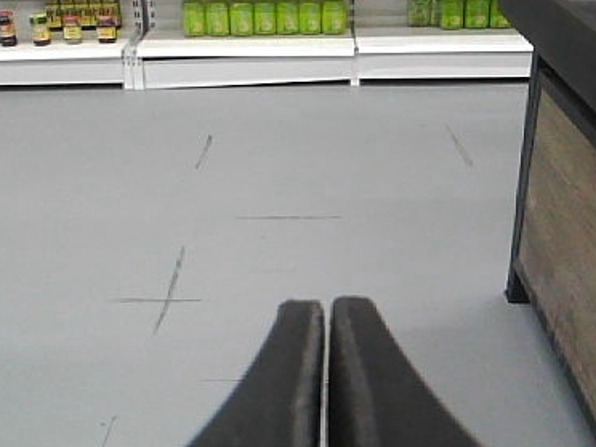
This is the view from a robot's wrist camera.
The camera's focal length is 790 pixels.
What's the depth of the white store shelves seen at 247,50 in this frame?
roughly 3146 mm
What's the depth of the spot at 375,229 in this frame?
roughly 2105 mm
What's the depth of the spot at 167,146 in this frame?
roughly 2650 mm
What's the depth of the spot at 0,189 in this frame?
roughly 2373 mm
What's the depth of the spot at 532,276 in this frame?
roughly 1617 mm
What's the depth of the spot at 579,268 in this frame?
roughly 1337 mm
